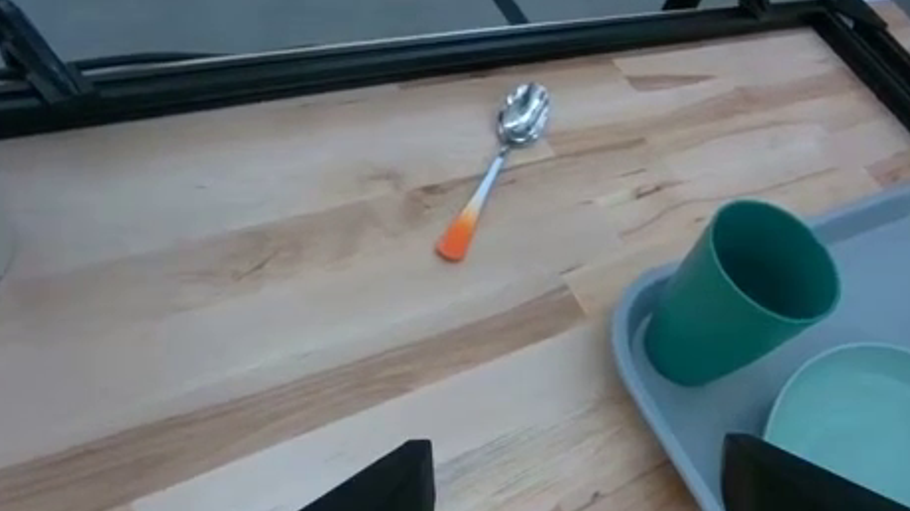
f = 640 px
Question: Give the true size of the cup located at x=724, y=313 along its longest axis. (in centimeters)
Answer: Somewhere around 11.1 centimeters.

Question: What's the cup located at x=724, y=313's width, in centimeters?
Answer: That'd be about 7.2 centimeters.

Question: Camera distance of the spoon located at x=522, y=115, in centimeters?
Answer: Estimated at 46.6 centimeters.

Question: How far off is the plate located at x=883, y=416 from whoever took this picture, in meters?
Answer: Approximately 0.435 meters.

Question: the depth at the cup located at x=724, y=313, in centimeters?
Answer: 33.1 centimeters.

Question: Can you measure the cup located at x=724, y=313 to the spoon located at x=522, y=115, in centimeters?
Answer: It comes to 22.8 centimeters.

